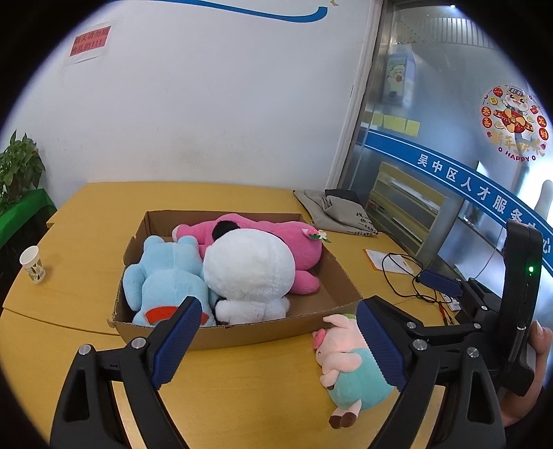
Find the depth of point (235,164). Answer: Around 0.939m.
Find the depth of the pig located at (349,359). Answer: Around 0.255m.
Find the depth of point (238,189). Answer: Around 0.938m.
Find the depth of point (201,216). Answer: Around 0.524m.
Find the depth of point (255,311). Answer: Around 0.317m.
Find the depth of point (267,233). Answer: Around 0.365m.
